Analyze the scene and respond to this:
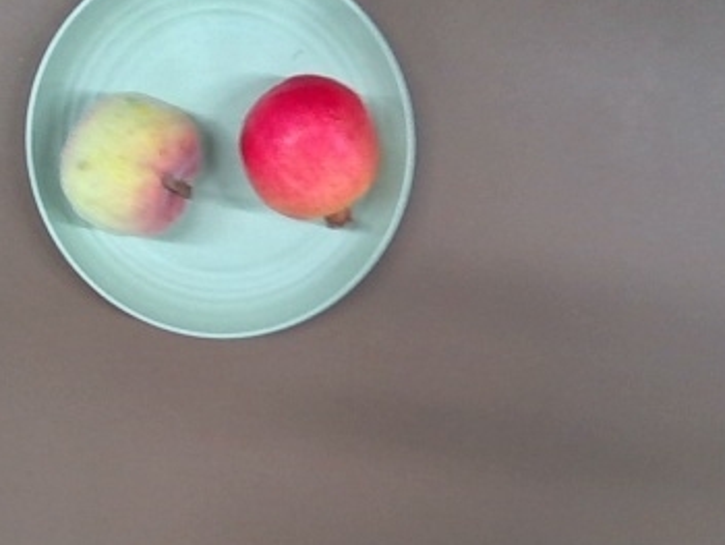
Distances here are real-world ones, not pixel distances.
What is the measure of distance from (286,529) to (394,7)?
35.4cm

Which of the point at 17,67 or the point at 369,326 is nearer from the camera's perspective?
the point at 17,67

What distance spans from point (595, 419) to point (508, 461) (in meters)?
0.067

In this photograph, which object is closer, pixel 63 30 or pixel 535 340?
pixel 63 30

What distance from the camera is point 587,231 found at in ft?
1.778

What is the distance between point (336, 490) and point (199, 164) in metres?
0.247

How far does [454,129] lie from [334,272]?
0.116 m

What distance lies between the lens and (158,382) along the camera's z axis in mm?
520

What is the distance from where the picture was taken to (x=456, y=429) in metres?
0.559

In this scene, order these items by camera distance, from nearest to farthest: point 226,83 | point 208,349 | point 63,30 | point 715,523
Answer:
1. point 63,30
2. point 226,83
3. point 208,349
4. point 715,523

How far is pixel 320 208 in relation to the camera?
0.449 m

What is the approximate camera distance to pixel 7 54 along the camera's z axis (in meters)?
0.462

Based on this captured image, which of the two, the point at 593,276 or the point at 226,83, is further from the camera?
the point at 593,276

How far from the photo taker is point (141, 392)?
52.0 cm

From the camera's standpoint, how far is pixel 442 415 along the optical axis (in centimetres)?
55.5

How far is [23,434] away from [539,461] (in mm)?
358

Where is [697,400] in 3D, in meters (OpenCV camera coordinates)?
(0.234, 0.091, 0.582)

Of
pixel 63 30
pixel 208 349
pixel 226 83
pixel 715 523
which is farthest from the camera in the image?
pixel 715 523

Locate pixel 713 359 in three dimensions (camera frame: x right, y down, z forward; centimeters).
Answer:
(24.2, 6.1, 57.7)

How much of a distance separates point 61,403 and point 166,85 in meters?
0.217

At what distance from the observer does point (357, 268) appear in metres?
0.512

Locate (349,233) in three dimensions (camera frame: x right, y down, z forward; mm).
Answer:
(-10, -24, 512)

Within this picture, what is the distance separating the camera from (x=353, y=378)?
54.0 centimetres
